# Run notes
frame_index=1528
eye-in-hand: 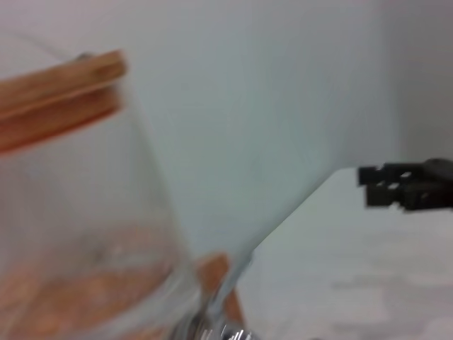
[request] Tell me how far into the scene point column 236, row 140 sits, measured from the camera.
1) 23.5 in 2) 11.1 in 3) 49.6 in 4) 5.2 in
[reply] 1)
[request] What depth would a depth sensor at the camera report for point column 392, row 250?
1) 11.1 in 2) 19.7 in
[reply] 2)
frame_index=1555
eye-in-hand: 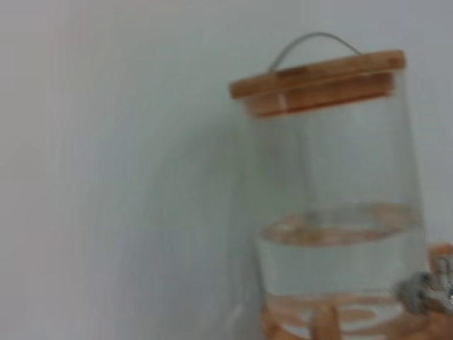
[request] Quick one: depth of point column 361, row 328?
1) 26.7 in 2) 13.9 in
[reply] 2)
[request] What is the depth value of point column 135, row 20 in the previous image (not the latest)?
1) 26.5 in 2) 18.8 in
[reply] 2)
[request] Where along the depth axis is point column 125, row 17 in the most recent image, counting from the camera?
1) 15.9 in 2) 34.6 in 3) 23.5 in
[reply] 1)
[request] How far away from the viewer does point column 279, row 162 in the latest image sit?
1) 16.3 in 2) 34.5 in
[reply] 1)
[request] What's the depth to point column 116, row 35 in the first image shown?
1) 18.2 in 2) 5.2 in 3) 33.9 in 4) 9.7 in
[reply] 1)
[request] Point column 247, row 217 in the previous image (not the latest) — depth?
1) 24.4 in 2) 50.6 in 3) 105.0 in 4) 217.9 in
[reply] 1)
